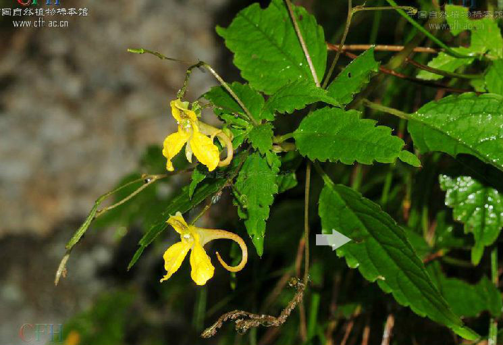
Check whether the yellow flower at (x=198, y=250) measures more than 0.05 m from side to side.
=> no
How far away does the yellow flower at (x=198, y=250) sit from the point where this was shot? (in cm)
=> 31.1 cm
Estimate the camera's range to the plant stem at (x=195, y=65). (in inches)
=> 12.6 in
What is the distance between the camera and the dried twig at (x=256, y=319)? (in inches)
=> 12.7 in
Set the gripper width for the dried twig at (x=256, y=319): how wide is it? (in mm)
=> 5 mm
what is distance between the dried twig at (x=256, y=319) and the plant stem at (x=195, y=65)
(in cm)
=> 10.3 cm
